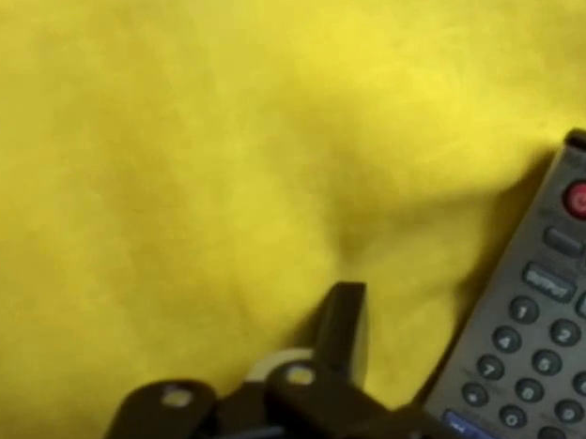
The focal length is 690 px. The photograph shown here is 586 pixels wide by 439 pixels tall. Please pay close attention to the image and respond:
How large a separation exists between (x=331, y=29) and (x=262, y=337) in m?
0.062

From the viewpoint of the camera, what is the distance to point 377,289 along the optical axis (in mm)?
148

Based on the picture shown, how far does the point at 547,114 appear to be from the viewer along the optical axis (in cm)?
14.9

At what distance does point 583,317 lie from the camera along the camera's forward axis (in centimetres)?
13.9

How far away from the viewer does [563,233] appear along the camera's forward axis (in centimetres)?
13.5

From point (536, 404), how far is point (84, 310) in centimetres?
9.8

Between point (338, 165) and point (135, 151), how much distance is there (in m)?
0.038

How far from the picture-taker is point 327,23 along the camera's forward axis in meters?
0.134

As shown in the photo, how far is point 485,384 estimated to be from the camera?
0.153 m

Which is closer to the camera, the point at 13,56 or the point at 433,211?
the point at 13,56

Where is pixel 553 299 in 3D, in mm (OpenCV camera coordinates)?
(55, 17, 140)

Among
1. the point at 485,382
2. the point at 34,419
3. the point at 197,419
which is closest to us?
the point at 197,419

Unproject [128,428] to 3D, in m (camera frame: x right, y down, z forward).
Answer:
(-0.023, 0.030, 0.105)

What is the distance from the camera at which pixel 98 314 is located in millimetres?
129

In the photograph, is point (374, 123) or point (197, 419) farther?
point (374, 123)

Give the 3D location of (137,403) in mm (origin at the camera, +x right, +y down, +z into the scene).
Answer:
(-23, 28, 111)

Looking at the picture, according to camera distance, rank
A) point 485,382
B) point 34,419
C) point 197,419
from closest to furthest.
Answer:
point 197,419 → point 34,419 → point 485,382

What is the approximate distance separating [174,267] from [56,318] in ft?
0.068

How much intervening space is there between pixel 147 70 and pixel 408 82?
0.168 feet

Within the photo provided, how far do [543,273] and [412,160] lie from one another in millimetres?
37

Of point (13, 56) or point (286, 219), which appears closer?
point (13, 56)

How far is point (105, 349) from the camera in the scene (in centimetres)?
13.0

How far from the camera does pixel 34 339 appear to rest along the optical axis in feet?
0.415
